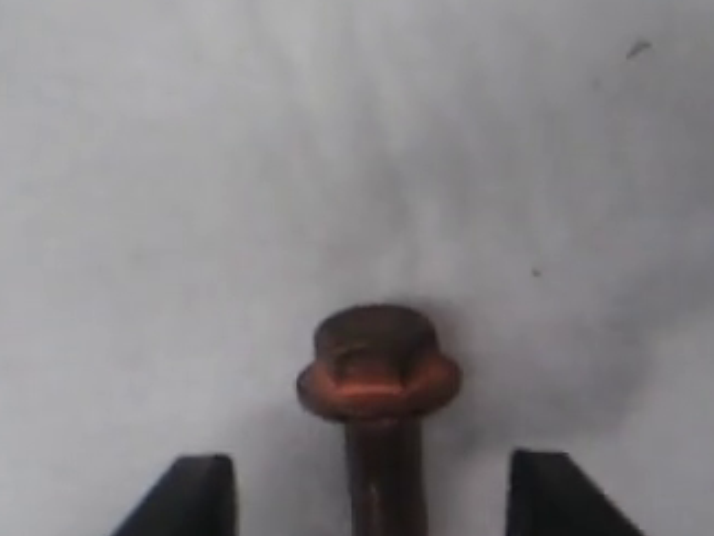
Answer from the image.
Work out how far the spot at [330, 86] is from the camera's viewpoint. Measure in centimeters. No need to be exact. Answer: 14 cm
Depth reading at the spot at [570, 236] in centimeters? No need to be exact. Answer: 14 cm
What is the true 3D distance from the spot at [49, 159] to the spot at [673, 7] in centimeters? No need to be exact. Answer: 8 cm
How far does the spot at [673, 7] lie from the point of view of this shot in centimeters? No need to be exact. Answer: 14 cm
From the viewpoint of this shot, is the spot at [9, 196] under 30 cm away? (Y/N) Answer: Y
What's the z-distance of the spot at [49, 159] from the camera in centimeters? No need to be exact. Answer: 14 cm
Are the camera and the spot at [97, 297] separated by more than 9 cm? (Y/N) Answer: Y
